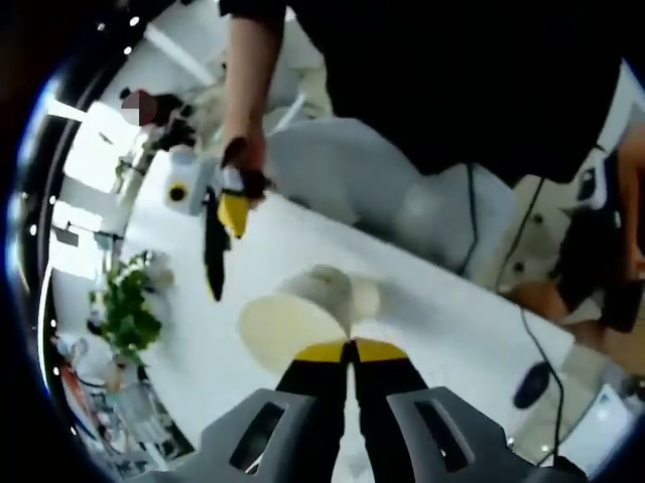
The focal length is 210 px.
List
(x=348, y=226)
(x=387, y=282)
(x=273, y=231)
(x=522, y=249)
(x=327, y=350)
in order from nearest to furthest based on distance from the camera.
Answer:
1. (x=327, y=350)
2. (x=387, y=282)
3. (x=348, y=226)
4. (x=273, y=231)
5. (x=522, y=249)

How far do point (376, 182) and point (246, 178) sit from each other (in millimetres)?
192

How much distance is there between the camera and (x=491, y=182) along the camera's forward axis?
199mm

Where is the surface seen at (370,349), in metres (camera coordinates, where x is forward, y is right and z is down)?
(0.100, 0.013, 0.052)

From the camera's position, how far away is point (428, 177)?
0.25 metres

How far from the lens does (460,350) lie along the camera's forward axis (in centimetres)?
29.6

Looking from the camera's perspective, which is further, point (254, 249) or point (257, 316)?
point (254, 249)

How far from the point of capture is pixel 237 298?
464mm

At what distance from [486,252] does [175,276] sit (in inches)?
34.79

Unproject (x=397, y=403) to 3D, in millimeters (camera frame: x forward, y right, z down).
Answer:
(53, 16, 49)

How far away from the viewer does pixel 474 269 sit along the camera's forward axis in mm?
307

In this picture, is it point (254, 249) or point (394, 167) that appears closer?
point (394, 167)

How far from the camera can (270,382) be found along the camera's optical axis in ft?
1.29

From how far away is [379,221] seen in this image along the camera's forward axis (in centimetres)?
38.1

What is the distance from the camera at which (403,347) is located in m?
0.33

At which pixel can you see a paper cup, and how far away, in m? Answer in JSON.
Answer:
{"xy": [299, 315], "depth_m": 0.112}

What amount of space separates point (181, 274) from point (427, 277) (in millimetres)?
739

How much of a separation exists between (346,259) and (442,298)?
0.19 metres
